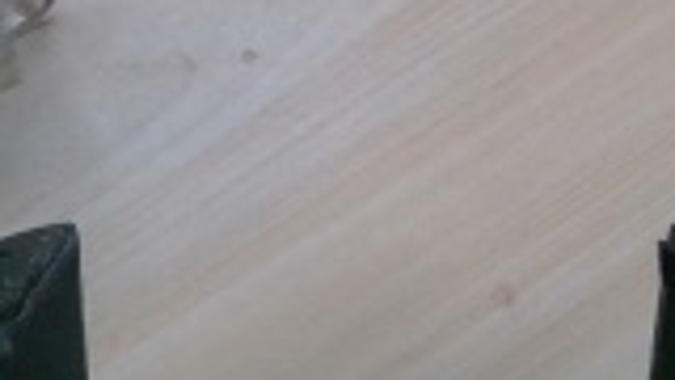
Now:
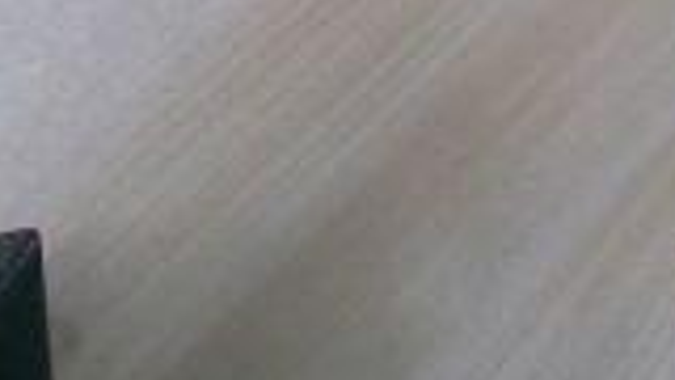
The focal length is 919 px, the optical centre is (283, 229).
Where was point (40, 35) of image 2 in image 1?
[513, 146]
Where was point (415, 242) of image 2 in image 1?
out of view
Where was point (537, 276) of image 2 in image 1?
out of view
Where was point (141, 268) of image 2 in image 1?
[545, 269]
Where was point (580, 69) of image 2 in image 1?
out of view
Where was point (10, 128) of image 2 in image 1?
[494, 190]
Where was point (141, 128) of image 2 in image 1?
[553, 200]
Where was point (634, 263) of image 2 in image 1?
out of view
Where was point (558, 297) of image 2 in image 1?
out of view
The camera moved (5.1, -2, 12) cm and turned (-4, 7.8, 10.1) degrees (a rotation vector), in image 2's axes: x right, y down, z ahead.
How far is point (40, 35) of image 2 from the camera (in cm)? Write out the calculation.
In image 1: (513, 146)
Lens distortion: small
Without the rotation = (513, 146) rotated by (4, -7.8, -10.1) degrees = (363, 56)
Shift in x = 363 - 40 = 323 px
Pixels from centre = 363 - 283 = 80 px
Depth = (focal length * move right - pixels from centre * move ahead) / shift = (919 * 5.1 - 80 * 12) / 323 = (4686.9 - 960) / 323 = 3726.9 / 323 = 11.5 cm
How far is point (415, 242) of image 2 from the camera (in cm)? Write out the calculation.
In image 1: out of view, so can't triangulate
Depth ~ 12.9 cm
